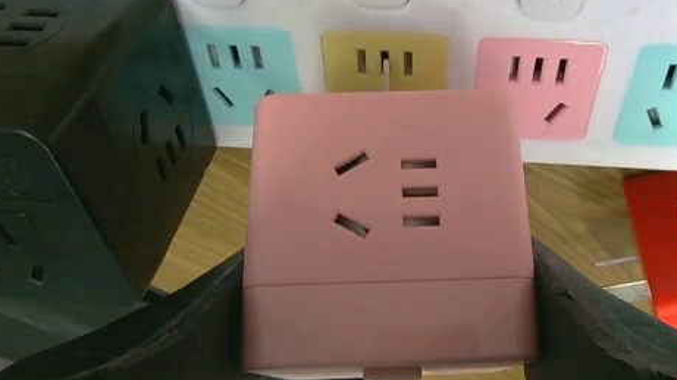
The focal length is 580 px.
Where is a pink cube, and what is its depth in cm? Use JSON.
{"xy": [391, 256], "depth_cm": 11.6}
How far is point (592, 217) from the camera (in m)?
0.246
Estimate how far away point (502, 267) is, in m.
0.117
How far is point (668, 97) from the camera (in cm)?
16.3
